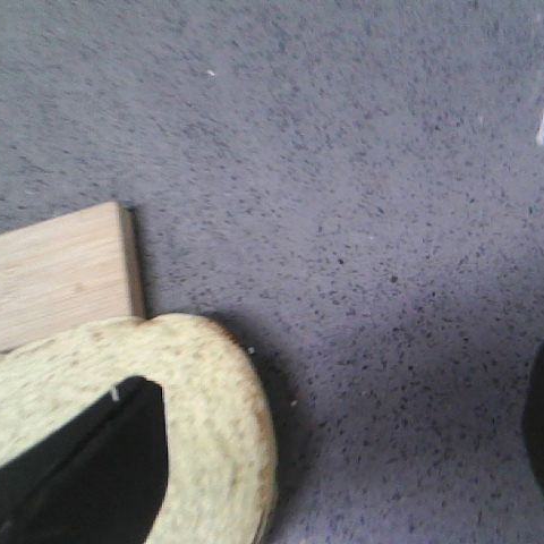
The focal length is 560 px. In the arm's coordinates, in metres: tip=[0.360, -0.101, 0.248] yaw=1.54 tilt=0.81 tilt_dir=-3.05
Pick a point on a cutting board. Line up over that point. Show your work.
Cutting board: at (60, 272)
Spot straight below the gripper: (387, 467)
Error right in the image: about -0.149 m
Error up in the image: about 0.089 m
Image right, in the arm's axes = (cos(yaw), sin(yaw)) = (cos(1.54), sin(1.54)) = (0.031, 1.000)
Image up, in the arm's axes = (-sin(yaw), cos(yaw)) = (-1.000, 0.031)
Move = error right * image right + error up * image up = -0.149 * (0.031, 1.000) + 0.089 * (-1.000, 0.031) = (-0.094, -0.146) m
Goal = tip + move = (0.360, -0.101) + (-0.094, -0.146) = (0.266, -0.247) m
Length of the move = sqrt((-0.094)^2 + (-0.146)^2) = 0.174 m
Lined up to begin with (within 0.02 m)? 0.174 >= 0.02, so no
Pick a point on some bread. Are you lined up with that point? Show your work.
Bread: at (28, 390)
Spot straight below the gripper: (387, 467)
Error right in the image: about -0.142 m
Error up in the image: about 0.031 m
Image right, in the arm's axes = (cos(yaw), sin(yaw)) = (cos(1.54), sin(1.54)) = (0.031, 1.000)
Image up, in the arm's axes = (-sin(yaw), cos(yaw)) = (-1.000, 0.031)
Move = error right * image right + error up * image up = -0.142 * (0.031, 1.000) + 0.031 * (-1.000, 0.031) = (-0.035, -0.141) m
Goal = tip + move = (0.360, -0.101) + (-0.035, -0.141) = (0.325, -0.242) m
Length of the move = sqrt((-0.035)^2 + (-0.141)^2) = 0.145 m
Lined up (within 0.02 m)? 0.145 >= 0.02, so no
